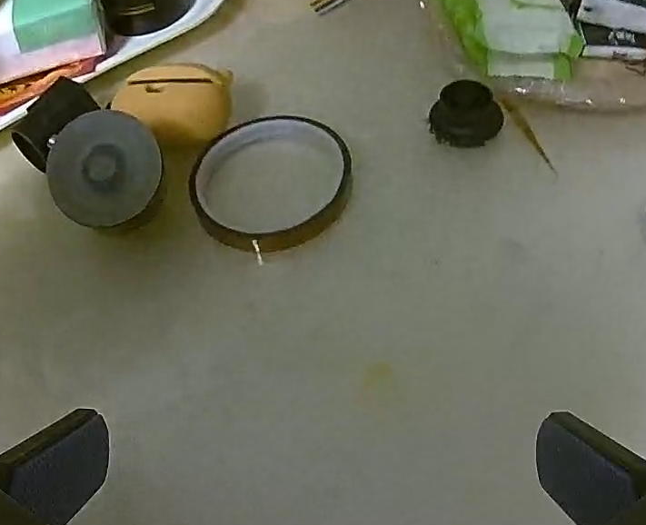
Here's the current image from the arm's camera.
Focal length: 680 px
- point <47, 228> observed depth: 363 millimeters
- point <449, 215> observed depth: 334 millimeters
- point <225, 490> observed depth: 263 millimeters
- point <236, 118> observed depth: 399 millimeters
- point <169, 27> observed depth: 463 millimeters
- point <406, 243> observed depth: 327 millimeters
